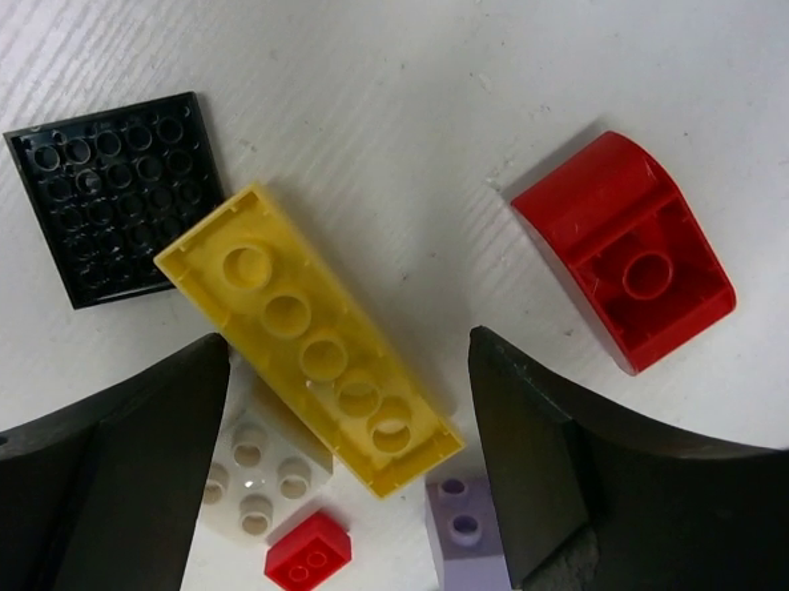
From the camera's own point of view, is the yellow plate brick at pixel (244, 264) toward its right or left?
left
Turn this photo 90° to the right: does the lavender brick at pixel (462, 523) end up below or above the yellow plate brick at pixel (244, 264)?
below
